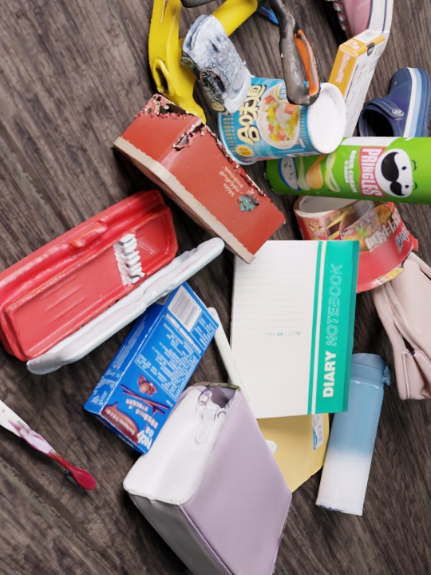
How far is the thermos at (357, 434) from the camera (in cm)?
101.5
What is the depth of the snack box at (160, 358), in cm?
72.2
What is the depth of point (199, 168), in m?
0.65
